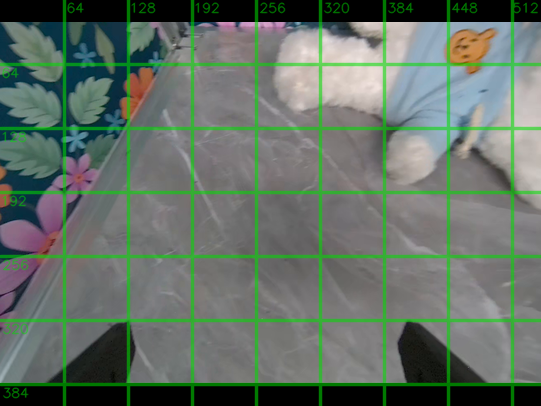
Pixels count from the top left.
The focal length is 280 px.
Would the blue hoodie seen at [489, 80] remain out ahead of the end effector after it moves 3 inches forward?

Yes.

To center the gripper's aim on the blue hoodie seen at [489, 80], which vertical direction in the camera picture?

Up.

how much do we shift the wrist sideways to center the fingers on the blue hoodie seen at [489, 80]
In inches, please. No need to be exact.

Right by 7 inches.

